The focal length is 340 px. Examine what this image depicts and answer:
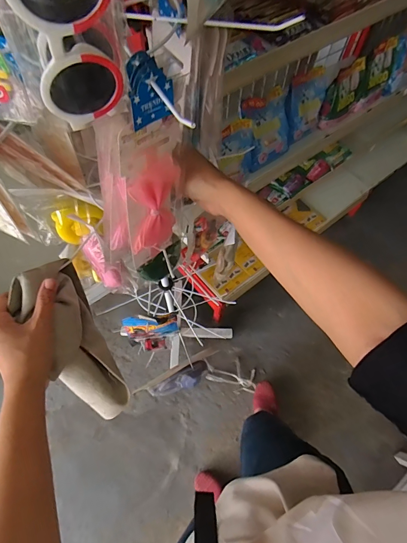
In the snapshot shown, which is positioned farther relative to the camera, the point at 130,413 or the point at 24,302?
the point at 130,413

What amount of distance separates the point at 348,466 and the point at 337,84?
50.19 inches

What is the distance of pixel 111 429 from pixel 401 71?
1.63 m

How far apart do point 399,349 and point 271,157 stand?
31.36 inches

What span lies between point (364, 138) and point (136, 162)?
1.58 m

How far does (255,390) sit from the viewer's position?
1.33m

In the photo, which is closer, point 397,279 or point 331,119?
point 331,119

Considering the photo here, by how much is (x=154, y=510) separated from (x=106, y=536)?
0.563ft

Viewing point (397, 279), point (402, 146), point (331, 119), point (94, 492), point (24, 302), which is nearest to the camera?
point (24, 302)

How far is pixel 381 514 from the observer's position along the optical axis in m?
0.23

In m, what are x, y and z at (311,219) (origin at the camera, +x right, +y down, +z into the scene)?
(0.476, -0.229, 1.496)

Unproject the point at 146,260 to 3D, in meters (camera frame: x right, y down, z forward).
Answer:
(-0.075, -0.015, 0.448)

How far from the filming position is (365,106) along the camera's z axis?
1.13 meters

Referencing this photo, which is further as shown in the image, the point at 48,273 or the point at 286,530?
the point at 48,273

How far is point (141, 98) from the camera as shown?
28.0cm

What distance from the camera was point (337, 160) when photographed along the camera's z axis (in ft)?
4.55

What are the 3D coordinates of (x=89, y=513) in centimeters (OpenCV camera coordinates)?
(-39.4, 83.5, 116.9)

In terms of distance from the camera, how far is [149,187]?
356 millimetres

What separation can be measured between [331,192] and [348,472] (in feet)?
3.97

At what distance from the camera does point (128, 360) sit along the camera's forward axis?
1410mm

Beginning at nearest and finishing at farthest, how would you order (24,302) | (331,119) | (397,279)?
(24,302)
(331,119)
(397,279)

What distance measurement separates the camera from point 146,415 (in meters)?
1.30

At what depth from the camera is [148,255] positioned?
443 millimetres
